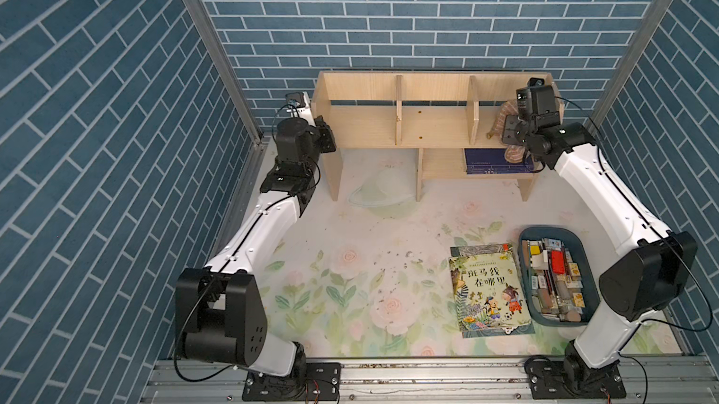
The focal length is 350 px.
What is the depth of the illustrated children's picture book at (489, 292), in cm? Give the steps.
True size ≈ 17.8 cm
Edges: (454, 298), (524, 286)
Size in pixels = √((524 - 454)² + (298 - 286)²) = 71 px
Distance = focal length × true size / size in pixels = 350 × 17.8 / 71 = 87.7 cm
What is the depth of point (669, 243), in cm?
48.6
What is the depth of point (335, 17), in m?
0.94
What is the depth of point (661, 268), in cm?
50.9
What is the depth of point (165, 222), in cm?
80.5
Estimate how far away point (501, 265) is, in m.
0.91
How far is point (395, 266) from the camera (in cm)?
92.5
